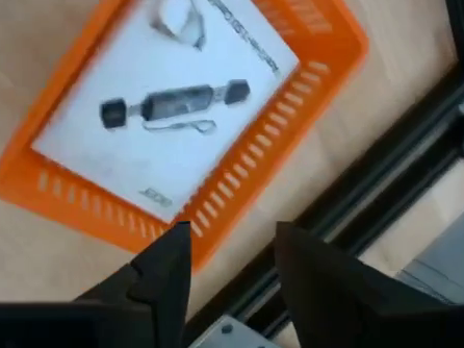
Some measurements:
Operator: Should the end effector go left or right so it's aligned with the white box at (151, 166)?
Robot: left
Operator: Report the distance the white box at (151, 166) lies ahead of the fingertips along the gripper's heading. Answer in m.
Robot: about 0.103 m
